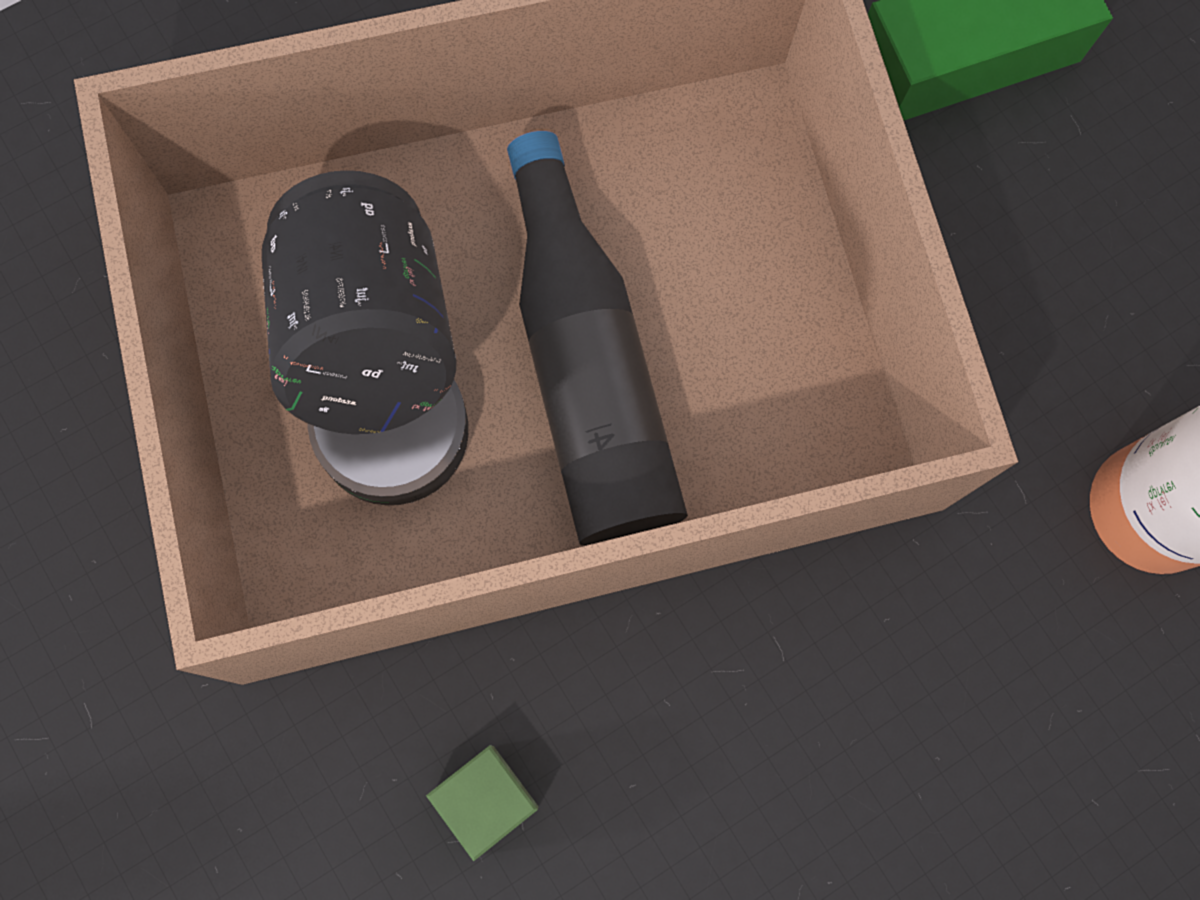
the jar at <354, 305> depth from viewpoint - 58.6 cm
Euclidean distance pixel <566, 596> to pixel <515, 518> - 6.3 cm
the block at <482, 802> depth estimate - 63.3 cm
